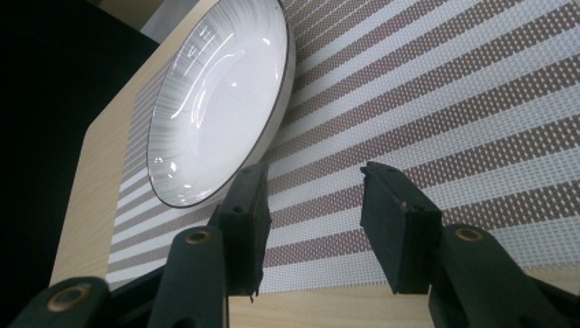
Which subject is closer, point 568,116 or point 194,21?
point 568,116

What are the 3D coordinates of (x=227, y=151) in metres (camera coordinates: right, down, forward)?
(-0.051, -0.012, 0.248)

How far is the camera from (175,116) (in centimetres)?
29.3

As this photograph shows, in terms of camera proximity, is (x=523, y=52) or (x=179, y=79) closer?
(x=523, y=52)

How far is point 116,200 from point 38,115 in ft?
3.838

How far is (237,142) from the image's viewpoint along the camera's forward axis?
9.54 inches

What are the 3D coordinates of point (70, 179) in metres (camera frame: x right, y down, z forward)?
(-0.927, 0.062, 1.251)

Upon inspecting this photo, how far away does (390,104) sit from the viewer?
15.8cm

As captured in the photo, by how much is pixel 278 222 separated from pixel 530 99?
0.141 meters

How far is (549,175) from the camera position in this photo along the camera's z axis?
0.108 m

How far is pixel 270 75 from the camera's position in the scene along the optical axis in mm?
232

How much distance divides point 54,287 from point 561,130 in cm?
15.9

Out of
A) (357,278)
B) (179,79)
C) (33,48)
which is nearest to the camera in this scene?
(357,278)

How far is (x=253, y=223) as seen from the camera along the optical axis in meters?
0.075

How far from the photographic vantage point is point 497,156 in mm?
120

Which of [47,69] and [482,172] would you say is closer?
[482,172]

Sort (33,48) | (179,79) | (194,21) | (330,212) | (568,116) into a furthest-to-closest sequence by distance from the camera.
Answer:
(33,48) > (194,21) > (179,79) > (330,212) > (568,116)

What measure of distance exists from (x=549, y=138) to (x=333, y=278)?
11.1 centimetres

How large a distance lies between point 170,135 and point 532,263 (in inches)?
10.94

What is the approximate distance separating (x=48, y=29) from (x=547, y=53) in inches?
63.45

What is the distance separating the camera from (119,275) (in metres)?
0.329

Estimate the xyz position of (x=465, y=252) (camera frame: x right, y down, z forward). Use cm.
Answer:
(3.7, 1.8, 6.2)

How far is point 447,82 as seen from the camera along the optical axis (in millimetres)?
140
